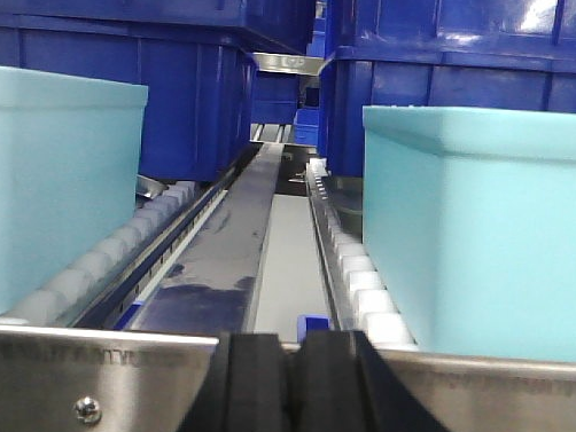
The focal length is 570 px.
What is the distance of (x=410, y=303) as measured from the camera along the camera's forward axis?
0.278 meters

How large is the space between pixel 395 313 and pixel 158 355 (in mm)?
142

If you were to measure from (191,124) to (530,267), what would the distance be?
46.3cm

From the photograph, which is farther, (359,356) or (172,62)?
(172,62)

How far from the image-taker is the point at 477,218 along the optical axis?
218 millimetres

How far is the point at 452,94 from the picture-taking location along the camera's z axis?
0.654 meters

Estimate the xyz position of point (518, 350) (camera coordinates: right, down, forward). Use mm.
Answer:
(93, 54, 231)

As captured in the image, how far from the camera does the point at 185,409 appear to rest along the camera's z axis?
21.6cm

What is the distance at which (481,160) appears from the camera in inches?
8.06

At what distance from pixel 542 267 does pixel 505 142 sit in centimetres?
6.1

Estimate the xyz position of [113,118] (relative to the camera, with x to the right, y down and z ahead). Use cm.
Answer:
(-12.1, -6.8, 39.5)

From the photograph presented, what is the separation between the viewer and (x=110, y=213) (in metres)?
0.411

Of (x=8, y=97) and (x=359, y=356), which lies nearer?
(x=359, y=356)

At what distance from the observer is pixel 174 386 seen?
0.211 m

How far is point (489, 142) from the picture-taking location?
0.654 ft

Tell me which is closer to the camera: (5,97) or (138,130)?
(5,97)

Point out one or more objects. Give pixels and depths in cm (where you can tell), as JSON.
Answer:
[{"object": "rail", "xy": [37, 409], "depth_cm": 20.3}, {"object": "steel divider", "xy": [230, 236]}]
